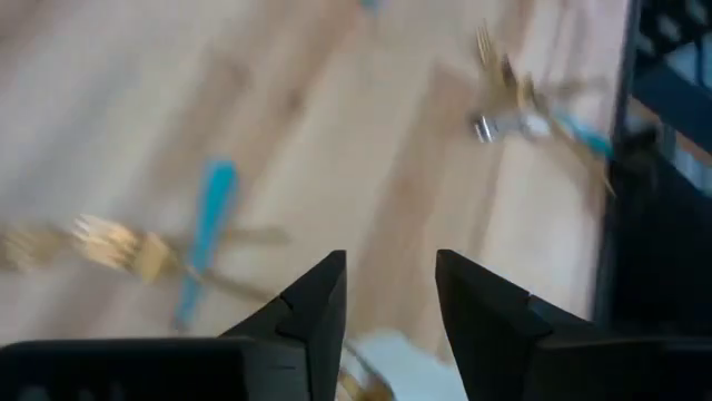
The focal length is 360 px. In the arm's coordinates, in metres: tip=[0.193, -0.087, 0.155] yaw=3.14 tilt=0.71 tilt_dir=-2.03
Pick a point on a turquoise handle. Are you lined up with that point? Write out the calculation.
Turquoise handle: at (220, 174)
Going straight down, the gripper lands at: (294, 289)
Error right in the picture ≈ -0.056 m
Error up in the picture ≈ 0.080 m
Picture right, in the arm's axes = (cos(yaw), sin(yaw)) = (cos(3.14), sin(3.14)) = (-1.000, 0.002)
Picture up, in the arm's axes = (-sin(yaw), cos(yaw)) = (-0.002, -1.000)
Move = error right × picture right + error up × picture up = -0.056 × (-1.000, 0.002) + 0.080 × (-0.002, -1.000) = (0.056, -0.080) m
Target = tip + move = (0.193, -0.087) + (0.056, -0.080) = (0.249, -0.167) m
Length of the move = √(0.056² + (-0.080)²) = 0.098 m
Lined up (within 0.02 m)? 0.098 ≥ 0.02, so no
